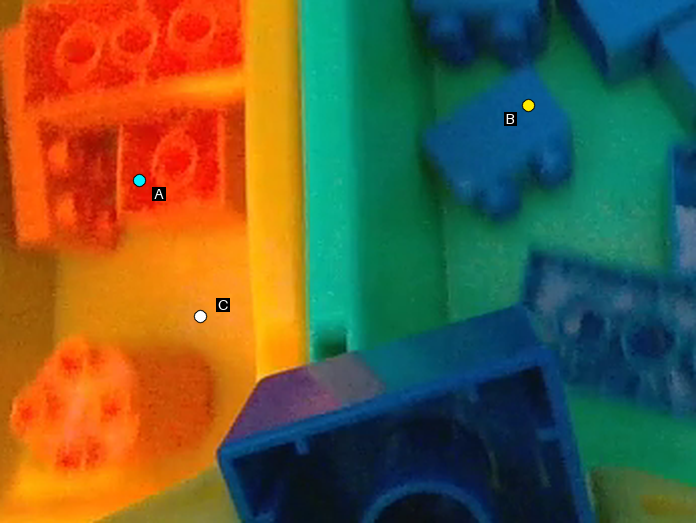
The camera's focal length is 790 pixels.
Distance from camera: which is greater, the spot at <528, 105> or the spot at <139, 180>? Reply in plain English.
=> I think the spot at <139, 180>.
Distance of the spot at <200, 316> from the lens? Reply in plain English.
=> Maybe 23.5 cm.
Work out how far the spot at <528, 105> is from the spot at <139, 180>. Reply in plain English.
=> About 10.7 cm.
